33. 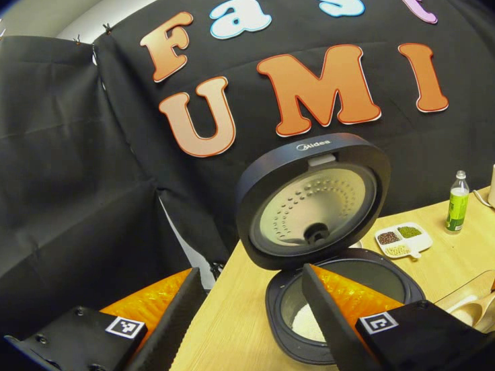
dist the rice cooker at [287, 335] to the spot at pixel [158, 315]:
24.1cm
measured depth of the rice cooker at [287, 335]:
22.6cm
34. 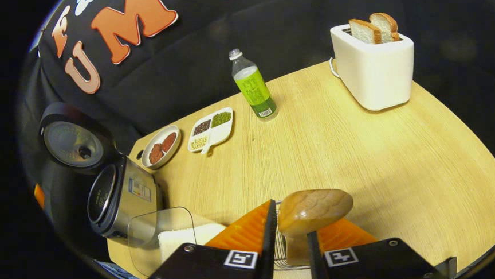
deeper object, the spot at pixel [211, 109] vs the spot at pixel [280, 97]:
The spot at pixel [211, 109]
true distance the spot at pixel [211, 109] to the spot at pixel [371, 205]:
62.0cm
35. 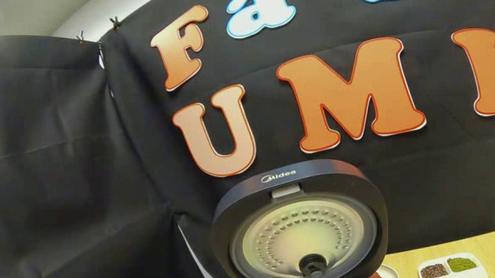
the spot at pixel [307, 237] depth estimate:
32.5cm
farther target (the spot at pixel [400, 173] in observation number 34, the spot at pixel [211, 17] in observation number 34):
The spot at pixel [211, 17] in observation number 34
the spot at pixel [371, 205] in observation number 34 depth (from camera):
21.0cm
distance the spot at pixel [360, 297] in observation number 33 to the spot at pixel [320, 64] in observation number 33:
70.2cm
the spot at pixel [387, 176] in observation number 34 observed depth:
22.3cm
